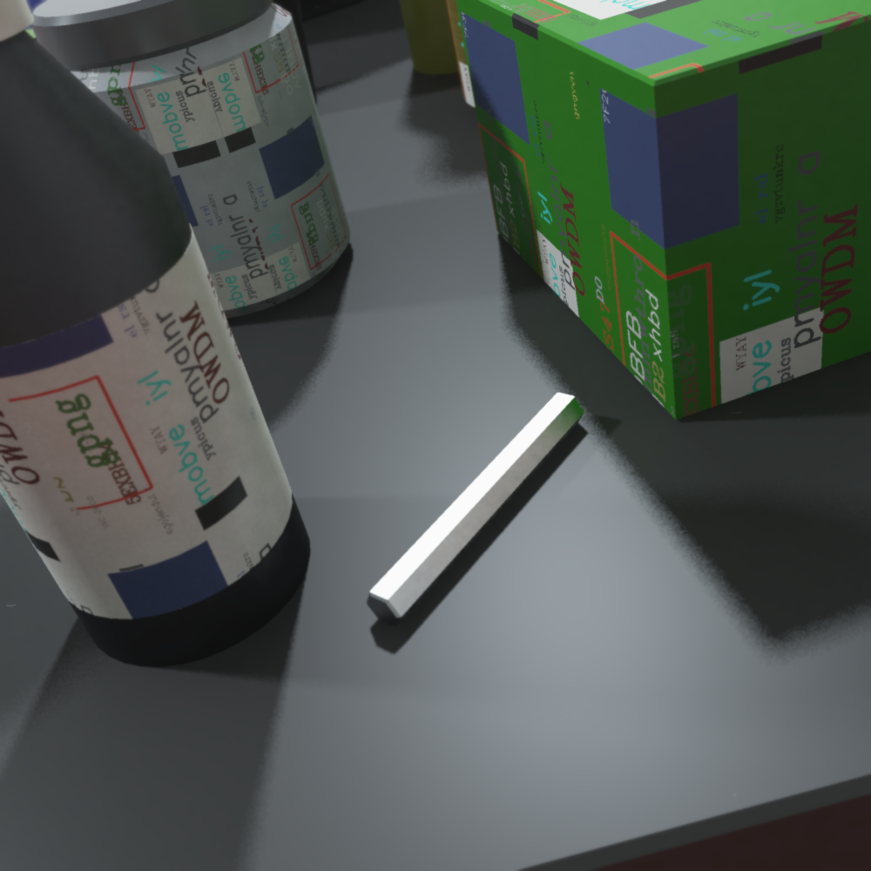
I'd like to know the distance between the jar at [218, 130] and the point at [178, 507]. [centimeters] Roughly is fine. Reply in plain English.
About 15 centimetres apart.

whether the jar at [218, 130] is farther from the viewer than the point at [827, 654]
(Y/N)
Y

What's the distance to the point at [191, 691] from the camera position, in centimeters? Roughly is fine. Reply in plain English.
19 centimetres, roughly.

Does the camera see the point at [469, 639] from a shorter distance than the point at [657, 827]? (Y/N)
N

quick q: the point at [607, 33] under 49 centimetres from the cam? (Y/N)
Y

